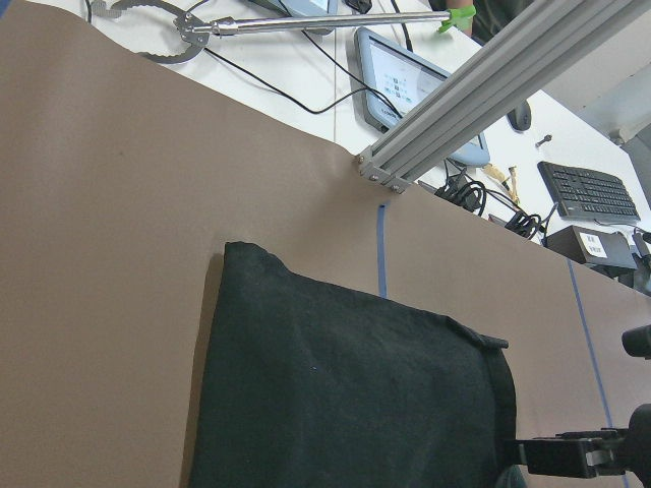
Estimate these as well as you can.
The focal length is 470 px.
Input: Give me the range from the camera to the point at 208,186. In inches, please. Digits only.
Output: 16.9
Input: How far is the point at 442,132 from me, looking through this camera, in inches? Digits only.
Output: 19.1
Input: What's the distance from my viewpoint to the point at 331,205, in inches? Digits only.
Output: 20.0
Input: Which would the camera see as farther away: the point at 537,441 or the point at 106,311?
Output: point at 537,441
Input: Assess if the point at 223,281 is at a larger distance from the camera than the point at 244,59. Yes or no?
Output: no
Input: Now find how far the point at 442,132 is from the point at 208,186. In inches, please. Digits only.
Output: 9.5
